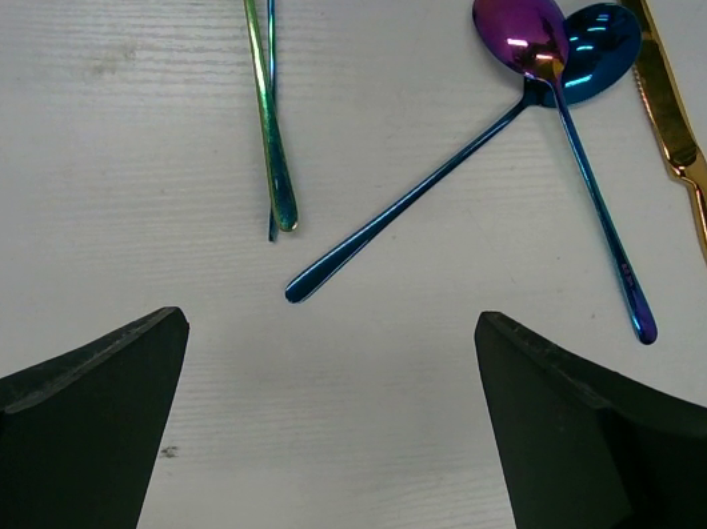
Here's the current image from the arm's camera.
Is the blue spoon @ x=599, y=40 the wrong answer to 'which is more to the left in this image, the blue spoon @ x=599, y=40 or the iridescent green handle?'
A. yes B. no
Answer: A
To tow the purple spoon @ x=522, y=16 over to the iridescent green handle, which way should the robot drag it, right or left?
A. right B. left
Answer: B
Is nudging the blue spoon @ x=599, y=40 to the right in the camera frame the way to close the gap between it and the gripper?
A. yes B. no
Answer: B
